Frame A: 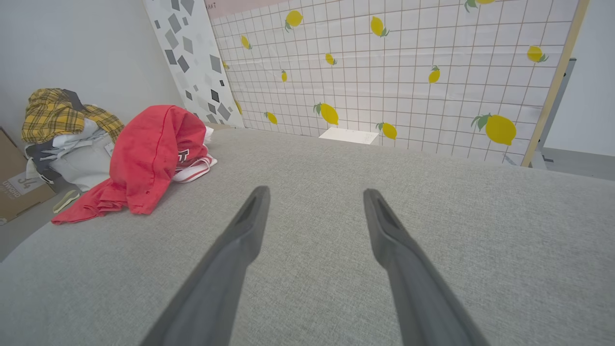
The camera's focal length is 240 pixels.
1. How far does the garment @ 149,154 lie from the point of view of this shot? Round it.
34cm
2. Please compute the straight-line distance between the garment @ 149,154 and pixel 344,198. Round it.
28cm
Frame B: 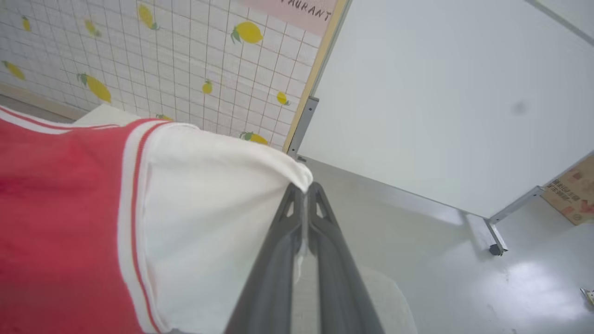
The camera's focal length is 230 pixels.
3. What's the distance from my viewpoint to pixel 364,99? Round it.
87cm
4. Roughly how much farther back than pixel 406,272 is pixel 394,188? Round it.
23cm
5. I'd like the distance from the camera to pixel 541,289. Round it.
108cm
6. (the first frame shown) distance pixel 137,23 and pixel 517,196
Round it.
211cm
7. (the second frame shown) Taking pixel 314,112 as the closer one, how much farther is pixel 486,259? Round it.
17cm
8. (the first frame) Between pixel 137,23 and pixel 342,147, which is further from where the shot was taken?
pixel 137,23
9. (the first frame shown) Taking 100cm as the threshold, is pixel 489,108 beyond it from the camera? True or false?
false
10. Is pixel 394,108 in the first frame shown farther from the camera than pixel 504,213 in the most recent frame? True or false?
false
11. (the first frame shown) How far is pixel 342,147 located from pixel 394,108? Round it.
52cm
